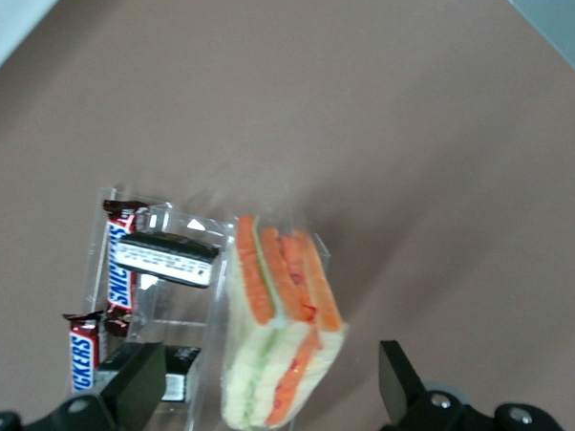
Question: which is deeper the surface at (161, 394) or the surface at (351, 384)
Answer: surface at (351, 384)

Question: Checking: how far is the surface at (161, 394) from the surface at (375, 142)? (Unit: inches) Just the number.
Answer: 13.4

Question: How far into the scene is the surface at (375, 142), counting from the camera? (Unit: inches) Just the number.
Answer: 16.0

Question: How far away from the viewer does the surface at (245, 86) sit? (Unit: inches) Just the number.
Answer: 16.2

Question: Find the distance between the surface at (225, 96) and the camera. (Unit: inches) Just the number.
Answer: 16.2

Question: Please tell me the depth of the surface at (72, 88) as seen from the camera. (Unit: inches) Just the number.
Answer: 16.6

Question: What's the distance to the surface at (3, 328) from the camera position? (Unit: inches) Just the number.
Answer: 17.3

